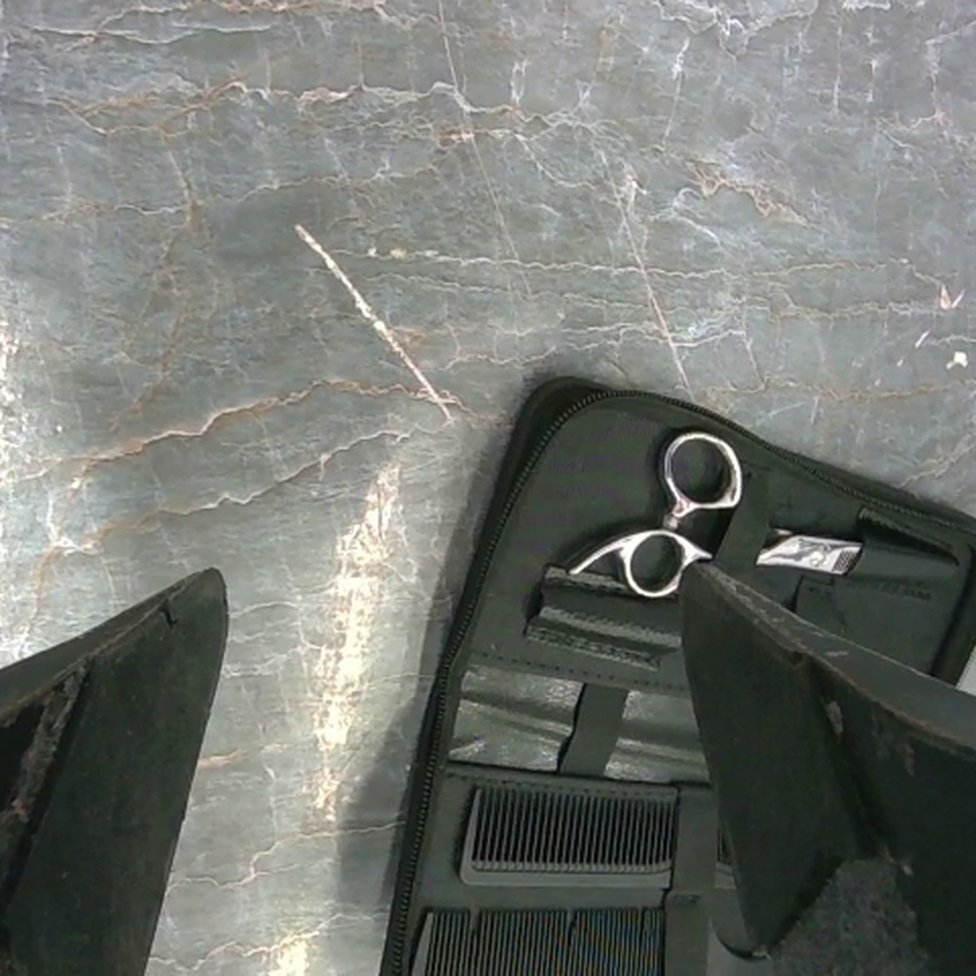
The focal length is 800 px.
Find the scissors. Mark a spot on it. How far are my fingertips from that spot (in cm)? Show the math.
Where the fingertips would meet: at (452, 590), depth: about 14.9 cm
Scissors: at (818, 554), depth: about 27.8 cm
Forward = object depth - fingertip depth = 27.8 - 14.9 = 12.9 cm
Right of the fingertips: about 12.7 cm
Down from the fingertips: about 0.4 cm
Straight-line distance = sqrt(forward^2 + right^2 + down^2) = sqrt(12.9^2 + 12.7^2 + 0.4^2) = 18.1 cm
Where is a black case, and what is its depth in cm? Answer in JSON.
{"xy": [564, 852], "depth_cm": 25.8}
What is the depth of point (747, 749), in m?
0.114
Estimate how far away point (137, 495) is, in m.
0.207
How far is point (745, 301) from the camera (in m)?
0.265
